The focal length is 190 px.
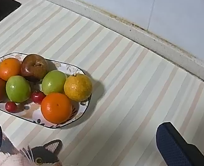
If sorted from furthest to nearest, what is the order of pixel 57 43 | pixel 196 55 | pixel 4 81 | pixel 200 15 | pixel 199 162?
pixel 57 43 > pixel 196 55 > pixel 4 81 > pixel 200 15 > pixel 199 162

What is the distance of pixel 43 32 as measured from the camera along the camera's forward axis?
0.531 metres

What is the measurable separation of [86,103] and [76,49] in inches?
6.66

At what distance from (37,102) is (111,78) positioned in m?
0.180

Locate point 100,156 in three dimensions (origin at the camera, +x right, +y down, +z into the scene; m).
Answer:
(-0.001, 0.150, 0.370)

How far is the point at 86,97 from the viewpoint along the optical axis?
0.383 m

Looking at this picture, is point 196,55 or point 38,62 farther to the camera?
point 196,55

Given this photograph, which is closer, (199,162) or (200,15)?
(199,162)

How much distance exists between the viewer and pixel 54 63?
447mm

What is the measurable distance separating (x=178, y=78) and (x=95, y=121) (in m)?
0.237

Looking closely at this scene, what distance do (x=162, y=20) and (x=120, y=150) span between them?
0.306 m

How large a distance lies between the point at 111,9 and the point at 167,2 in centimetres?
16.9

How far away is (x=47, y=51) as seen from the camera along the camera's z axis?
499 mm

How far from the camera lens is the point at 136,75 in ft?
1.530

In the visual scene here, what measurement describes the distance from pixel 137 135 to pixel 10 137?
0.276 m

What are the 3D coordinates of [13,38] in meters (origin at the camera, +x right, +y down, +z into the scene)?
(-0.263, -0.133, 0.520)

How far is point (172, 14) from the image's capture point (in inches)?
15.54

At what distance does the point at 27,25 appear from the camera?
0.547 m

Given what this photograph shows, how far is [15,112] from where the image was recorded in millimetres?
384

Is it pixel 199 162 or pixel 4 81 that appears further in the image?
pixel 4 81

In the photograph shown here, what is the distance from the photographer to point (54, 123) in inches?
14.81

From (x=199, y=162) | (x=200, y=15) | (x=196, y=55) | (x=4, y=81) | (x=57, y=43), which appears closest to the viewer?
(x=199, y=162)

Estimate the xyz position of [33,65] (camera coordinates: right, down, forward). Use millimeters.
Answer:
(-150, -38, 398)
